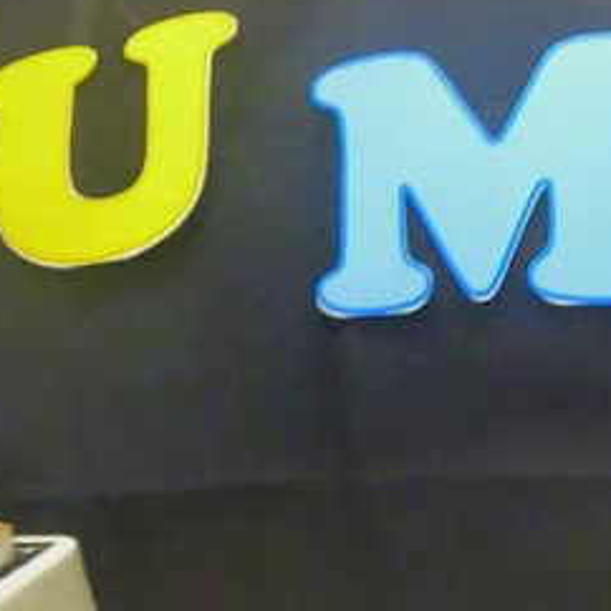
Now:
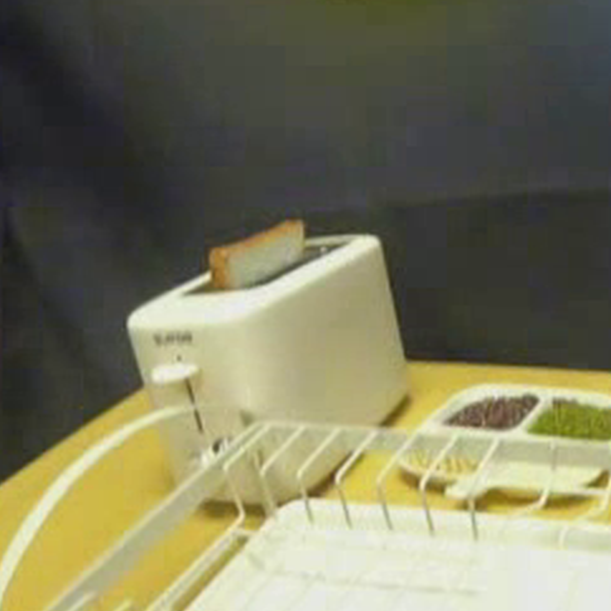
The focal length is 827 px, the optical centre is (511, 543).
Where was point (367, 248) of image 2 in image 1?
[65, 550]
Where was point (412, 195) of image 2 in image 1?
[110, 488]
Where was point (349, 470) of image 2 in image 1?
out of view
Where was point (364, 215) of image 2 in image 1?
[70, 507]
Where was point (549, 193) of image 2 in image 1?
[227, 479]
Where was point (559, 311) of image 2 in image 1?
[241, 586]
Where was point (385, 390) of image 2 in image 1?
out of view
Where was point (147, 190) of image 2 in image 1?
out of view
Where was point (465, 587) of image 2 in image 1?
out of view
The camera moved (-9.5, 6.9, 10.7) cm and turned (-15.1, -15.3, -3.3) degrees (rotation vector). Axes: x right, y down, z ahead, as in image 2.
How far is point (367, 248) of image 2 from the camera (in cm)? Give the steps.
Match in image 1: (65, 550)
Lens distortion: too large to triangulate
Depth ≈ 62.1 cm
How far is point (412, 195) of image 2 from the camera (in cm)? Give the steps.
Match in image 1: (110, 488)
Lens distortion: too large to triangulate
Depth ≈ 73.3 cm
